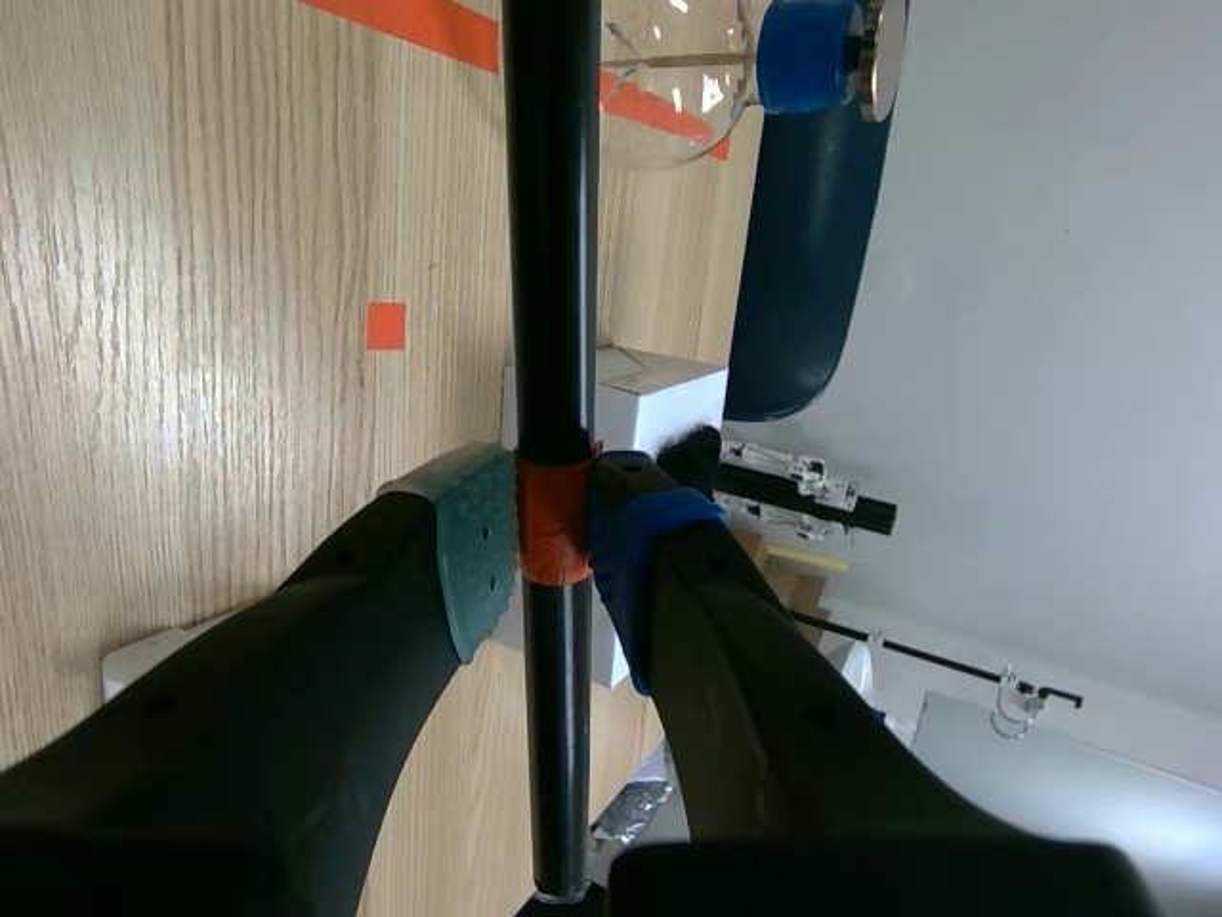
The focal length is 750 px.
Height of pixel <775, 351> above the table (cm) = 2.5
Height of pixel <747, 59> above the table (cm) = 10.5
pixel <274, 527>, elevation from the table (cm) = 0.0
